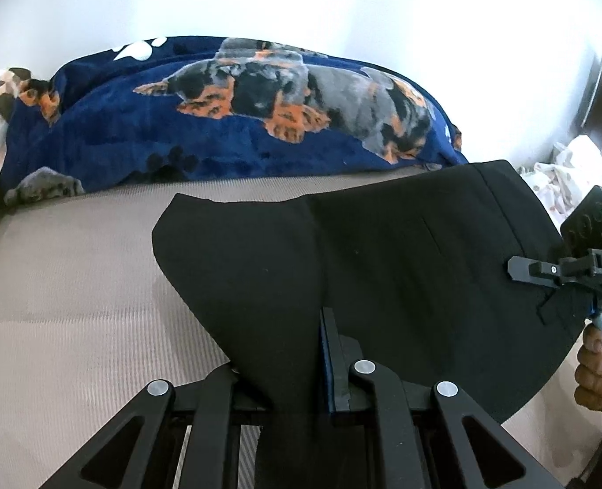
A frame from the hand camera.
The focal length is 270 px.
What's the depth to the black pants at x=388, y=262?
A. 1341 mm B. 664 mm C. 329 mm D. 163 mm
Answer: D
Which is farther out, the surface at x=484, y=326 or the surface at x=154, y=32?
A. the surface at x=484, y=326 B. the surface at x=154, y=32
Answer: B
Find the real distance, not the image one, between the surface at x=484, y=326 and the surface at x=336, y=86.
A. 325 mm B. 630 mm C. 1224 mm
Answer: A
Depth estimate for the surface at x=76, y=331, please.
A. 141 mm B. 82 mm C. 245 mm
Answer: A
What's the camera depth reading for the surface at x=78, y=177?
A. 225 mm B. 441 mm
Answer: A
Guess how far the surface at x=497, y=78 is from the lens.
A. 1092 mm B. 499 mm C. 2390 mm D. 5233 mm
Answer: B
I want to know how far the surface at x=489, y=121 is from the camera.
A. 602 mm B. 1074 mm
Answer: A
